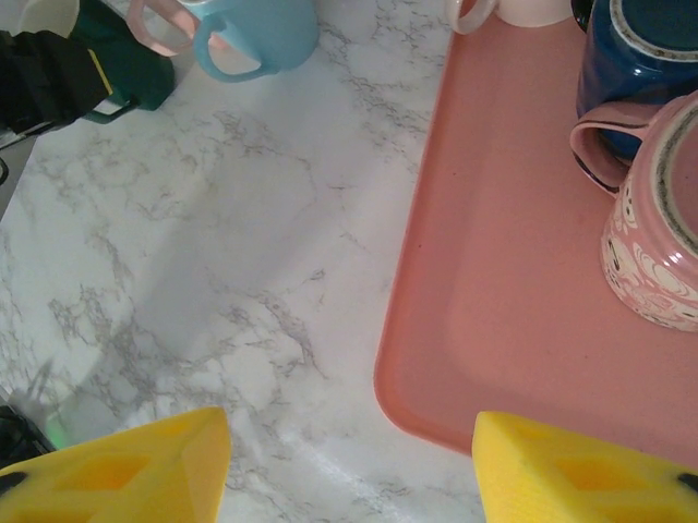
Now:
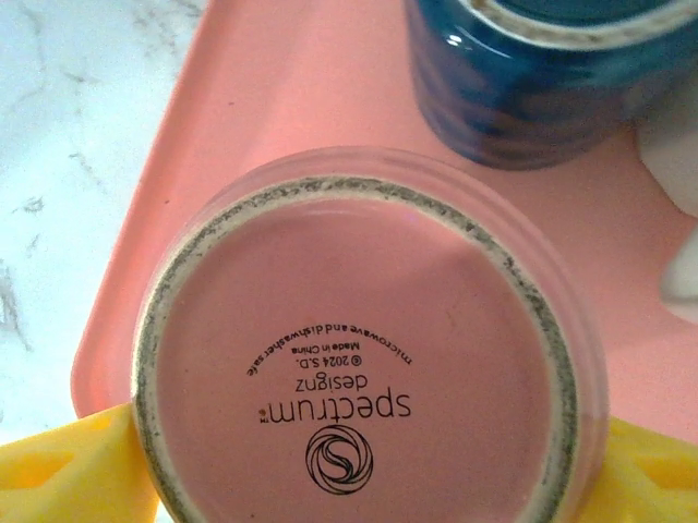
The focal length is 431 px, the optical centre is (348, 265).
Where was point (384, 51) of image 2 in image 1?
[555, 116]
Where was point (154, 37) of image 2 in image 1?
[389, 150]
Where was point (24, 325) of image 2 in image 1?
[320, 360]
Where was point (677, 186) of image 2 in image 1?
out of view
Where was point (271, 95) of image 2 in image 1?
[481, 162]
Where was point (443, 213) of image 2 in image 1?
out of view
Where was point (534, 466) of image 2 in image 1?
out of view
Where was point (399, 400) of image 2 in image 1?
out of view
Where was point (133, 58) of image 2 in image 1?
[376, 166]
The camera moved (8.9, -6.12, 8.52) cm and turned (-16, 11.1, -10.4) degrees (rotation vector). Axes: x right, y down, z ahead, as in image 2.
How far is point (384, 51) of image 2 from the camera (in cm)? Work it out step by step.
Match in image 1: (555, 116)
Lens distortion: small
Without the rotation = (555, 116) rotated by (16, -11.1, 10.4) degrees = (515, 20)
Shift in x = 515 - 384 = 131 px
Pixels from centre = 515 - 348 = 167 px
Depth = (focal length × move right - pixels from centre × move ahead) / shift = (431 × 8.9 - 167 × 8.52) / 131 = (3835.9 - 1422.84) / 131 = 2413.06 / 131 = 18.4 cm
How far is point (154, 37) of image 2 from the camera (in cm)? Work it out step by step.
Match in image 1: (389, 150)
Lens distortion: small
Without the rotation = (389, 150) rotated by (16, -11.1, 10.4) degrees = (339, 11)
Shift in x = 339 - 154 = 185 px
Pixels from centre = 339 - 348 = -9 px
Depth = (focal length × move right - pixels from centre × move ahead) / shift = (431 × 8.9 - (-9) × 8.52) / 185 = (3835.9 - (-76.68)) / 185 = 3912.58 / 185 = 21.1 cm
